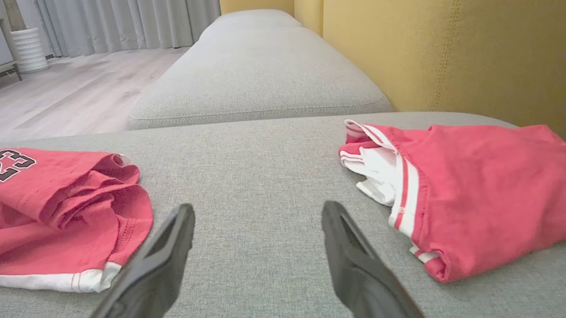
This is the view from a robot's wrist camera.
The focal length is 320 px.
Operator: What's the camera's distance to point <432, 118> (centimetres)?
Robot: approximately 46.5 cm
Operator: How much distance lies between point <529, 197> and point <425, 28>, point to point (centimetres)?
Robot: approximately 44.6 cm
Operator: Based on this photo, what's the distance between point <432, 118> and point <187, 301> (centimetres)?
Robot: approximately 40.9 cm
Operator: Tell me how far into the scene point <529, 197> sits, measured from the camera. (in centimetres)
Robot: approximately 24.0 cm
